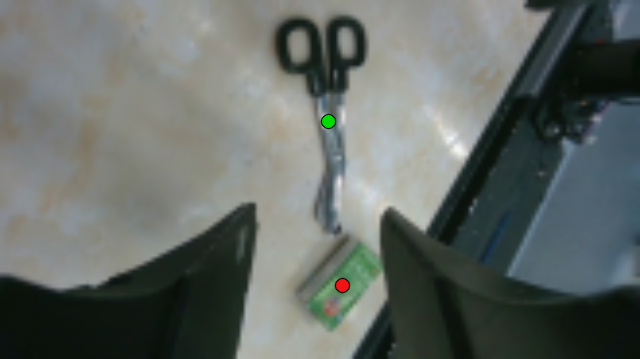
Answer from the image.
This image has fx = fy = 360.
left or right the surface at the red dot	Right
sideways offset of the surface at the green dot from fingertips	0.3in to the right
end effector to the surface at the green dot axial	3.9in
